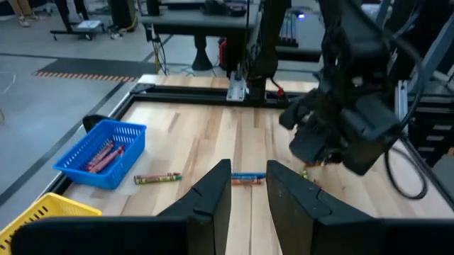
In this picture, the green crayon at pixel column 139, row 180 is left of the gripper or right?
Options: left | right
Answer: left
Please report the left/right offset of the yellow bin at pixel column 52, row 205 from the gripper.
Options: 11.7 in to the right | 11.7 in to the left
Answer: 11.7 in to the left
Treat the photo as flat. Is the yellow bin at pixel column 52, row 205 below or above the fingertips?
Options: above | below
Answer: below
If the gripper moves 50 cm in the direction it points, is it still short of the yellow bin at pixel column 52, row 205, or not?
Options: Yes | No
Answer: No
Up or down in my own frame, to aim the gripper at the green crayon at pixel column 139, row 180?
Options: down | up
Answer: down
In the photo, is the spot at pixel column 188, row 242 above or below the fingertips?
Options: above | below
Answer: below
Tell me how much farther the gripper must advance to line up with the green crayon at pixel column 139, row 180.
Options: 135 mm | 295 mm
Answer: 295 mm
